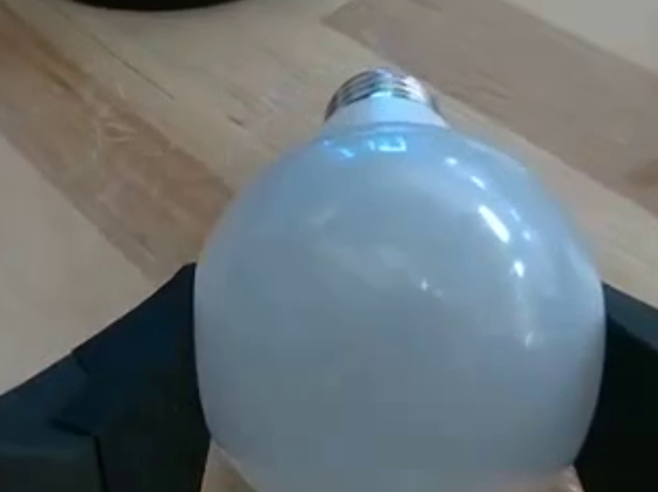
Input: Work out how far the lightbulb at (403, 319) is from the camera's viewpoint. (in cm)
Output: I'd say 7.3 cm.
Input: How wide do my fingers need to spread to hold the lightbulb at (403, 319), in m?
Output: Around 0.050 m, I'd say.
